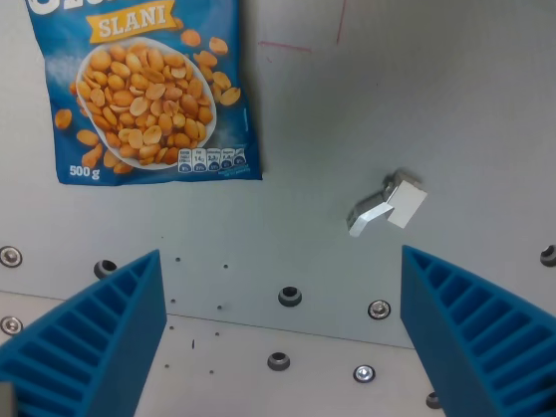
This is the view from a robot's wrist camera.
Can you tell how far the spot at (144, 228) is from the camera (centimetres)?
In camera coordinates, the spot at (144, 228) has a depth of 44.7 cm.
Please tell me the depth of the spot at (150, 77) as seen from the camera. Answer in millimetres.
The spot at (150, 77) sits 374 mm from the camera.
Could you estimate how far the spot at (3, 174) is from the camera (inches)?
From where the picture was taken, the spot at (3, 174) is about 16.9 in away.
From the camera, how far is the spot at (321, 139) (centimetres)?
Seen from the camera, the spot at (321, 139) lies at a depth of 42.1 cm.
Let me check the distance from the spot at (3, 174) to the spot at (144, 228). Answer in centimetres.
The Euclidean distance from the spot at (3, 174) to the spot at (144, 228) measures 10.4 cm.
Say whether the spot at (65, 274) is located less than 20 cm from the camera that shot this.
No
